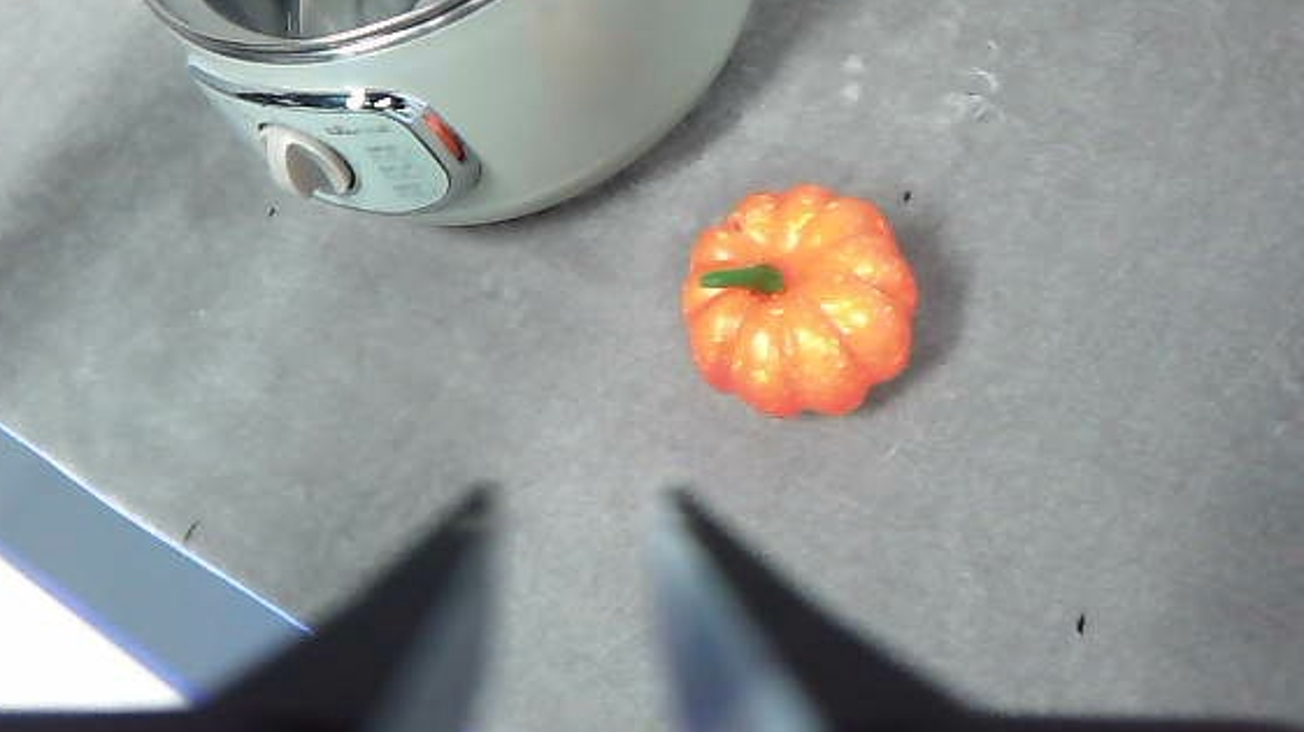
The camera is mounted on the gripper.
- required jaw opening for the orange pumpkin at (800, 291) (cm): 8.0
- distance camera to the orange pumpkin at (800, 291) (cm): 35.2
